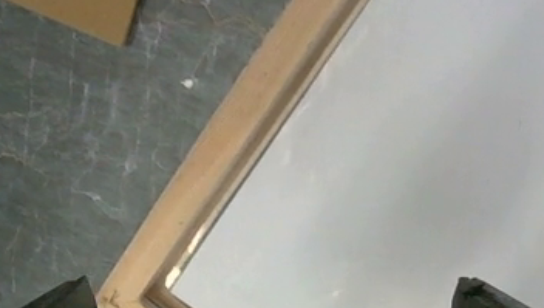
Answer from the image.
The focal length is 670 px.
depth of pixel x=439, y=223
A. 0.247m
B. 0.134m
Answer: A.
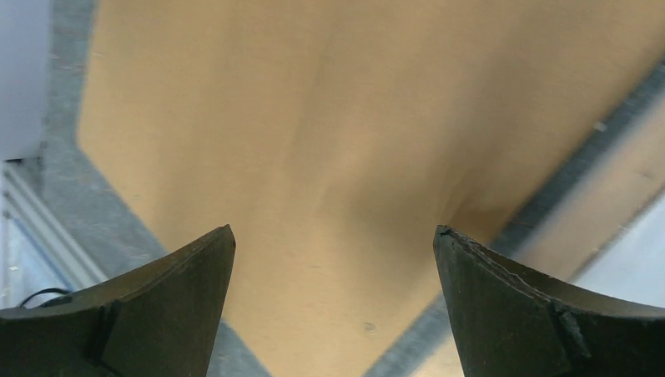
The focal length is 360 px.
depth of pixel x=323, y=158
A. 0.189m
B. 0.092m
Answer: A.
